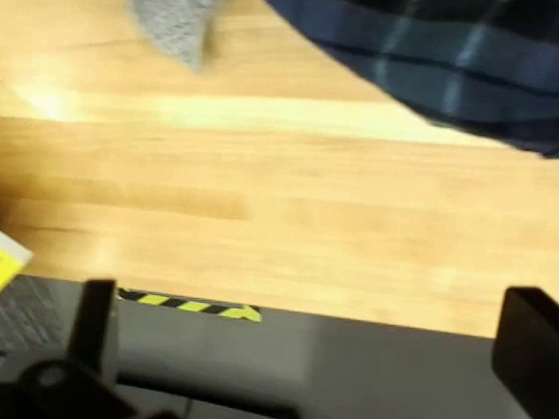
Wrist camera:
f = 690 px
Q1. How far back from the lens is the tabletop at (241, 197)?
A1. 0.48 meters.

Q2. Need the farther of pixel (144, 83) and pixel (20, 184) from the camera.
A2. Pixel (20, 184).

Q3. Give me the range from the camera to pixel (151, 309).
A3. 2.33 meters.

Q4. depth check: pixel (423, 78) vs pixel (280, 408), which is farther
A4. Pixel (280, 408).

